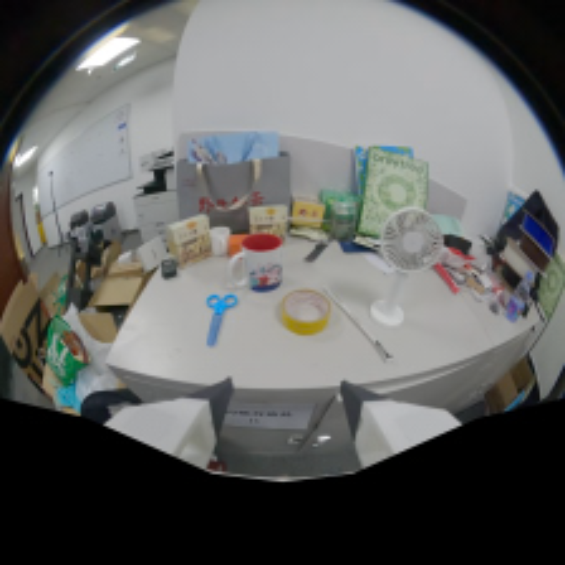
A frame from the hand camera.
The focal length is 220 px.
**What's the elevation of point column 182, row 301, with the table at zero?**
0.0 centimeters

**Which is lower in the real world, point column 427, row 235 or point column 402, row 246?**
point column 402, row 246

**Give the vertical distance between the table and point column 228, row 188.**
16.1 centimeters

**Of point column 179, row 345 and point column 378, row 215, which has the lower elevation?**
point column 179, row 345

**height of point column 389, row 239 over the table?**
15.6 centimeters

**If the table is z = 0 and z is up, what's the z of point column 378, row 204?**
12.3 centimeters

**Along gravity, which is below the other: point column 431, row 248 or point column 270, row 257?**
point column 270, row 257

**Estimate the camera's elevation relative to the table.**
28.7 centimeters

